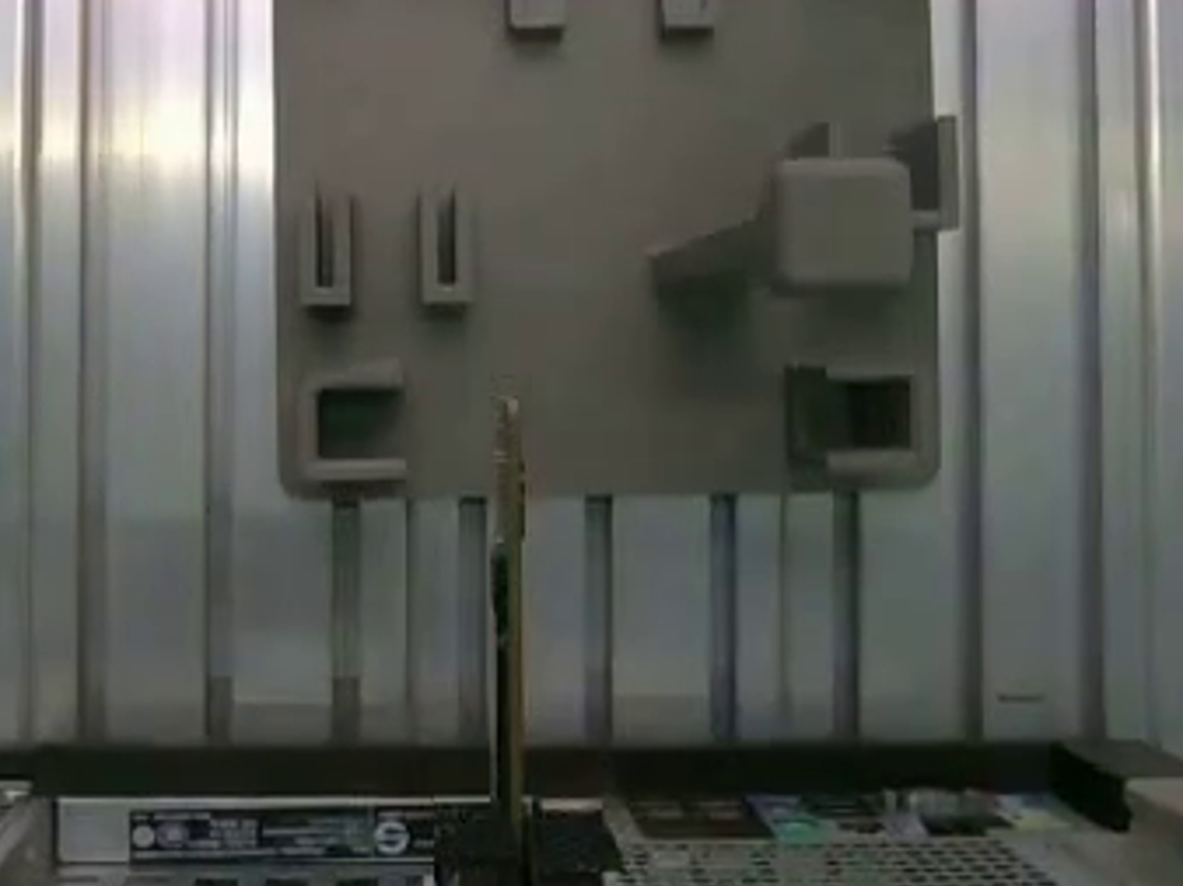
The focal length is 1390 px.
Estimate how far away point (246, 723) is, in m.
0.432
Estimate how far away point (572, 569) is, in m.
0.436
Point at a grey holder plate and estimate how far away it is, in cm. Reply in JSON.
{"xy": [617, 159], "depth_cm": 43.4}
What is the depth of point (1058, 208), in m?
0.445
